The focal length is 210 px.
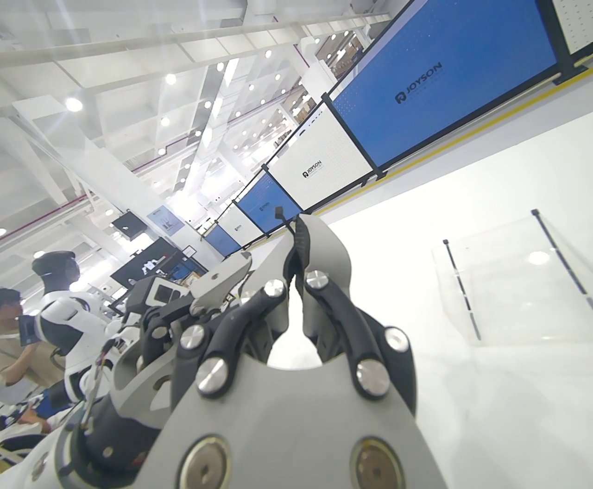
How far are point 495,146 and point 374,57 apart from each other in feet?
3.883

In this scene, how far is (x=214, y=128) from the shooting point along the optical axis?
17.728 ft

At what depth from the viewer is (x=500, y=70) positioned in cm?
155.4

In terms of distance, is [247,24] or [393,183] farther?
[247,24]

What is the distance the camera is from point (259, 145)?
20.146 ft

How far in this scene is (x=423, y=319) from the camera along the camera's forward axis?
9.15 inches

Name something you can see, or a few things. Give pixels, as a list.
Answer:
- clear tray [509, 296]
- zip tie [280, 214]

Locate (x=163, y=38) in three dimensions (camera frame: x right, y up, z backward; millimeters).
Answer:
(-2388, 3181, -3400)

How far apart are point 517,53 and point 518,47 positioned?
3.5cm

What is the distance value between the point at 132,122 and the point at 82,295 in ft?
14.183

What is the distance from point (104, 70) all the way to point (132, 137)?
4.742 feet

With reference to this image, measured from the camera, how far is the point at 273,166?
2.808 meters

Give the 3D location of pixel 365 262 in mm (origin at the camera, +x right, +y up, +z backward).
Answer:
(108, -61, -389)

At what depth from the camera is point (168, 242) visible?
3.414 m

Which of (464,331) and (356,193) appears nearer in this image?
(464,331)

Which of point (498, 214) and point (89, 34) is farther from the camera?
point (89, 34)

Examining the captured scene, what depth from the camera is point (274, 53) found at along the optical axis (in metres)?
5.346

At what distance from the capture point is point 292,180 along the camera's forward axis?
2844mm
